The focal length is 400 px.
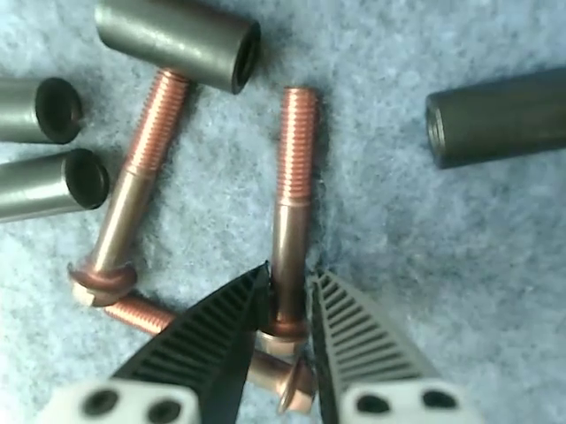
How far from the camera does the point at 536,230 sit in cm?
10.4

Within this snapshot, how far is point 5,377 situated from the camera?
16.4 cm

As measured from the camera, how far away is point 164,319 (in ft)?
0.426

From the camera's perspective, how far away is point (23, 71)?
0.363ft

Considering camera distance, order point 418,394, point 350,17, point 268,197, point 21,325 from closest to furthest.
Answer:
point 418,394
point 350,17
point 268,197
point 21,325

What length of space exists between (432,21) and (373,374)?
78mm

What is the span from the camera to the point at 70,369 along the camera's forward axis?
0.509ft

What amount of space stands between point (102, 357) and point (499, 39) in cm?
16.0

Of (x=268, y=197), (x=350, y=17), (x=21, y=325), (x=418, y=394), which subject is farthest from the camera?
(x=21, y=325)

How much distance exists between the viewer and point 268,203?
0.114 meters

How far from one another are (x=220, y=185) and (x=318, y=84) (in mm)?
39

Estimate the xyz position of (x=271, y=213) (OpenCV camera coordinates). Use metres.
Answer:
(-0.003, 0.000, 0.115)

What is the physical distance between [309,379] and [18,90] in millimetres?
113

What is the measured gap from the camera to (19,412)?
172 mm

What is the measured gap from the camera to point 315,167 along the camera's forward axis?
0.108 meters

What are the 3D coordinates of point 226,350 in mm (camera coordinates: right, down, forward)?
(-13, 31, 90)

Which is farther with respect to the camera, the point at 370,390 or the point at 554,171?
the point at 554,171

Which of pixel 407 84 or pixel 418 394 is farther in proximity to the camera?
pixel 407 84

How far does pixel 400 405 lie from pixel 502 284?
6.1 centimetres

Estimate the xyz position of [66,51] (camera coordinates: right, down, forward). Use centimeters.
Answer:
(-5.8, -4.3, 10.7)

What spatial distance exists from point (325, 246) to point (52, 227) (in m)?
0.088

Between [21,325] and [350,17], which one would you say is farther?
[21,325]

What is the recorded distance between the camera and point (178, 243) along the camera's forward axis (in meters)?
0.124
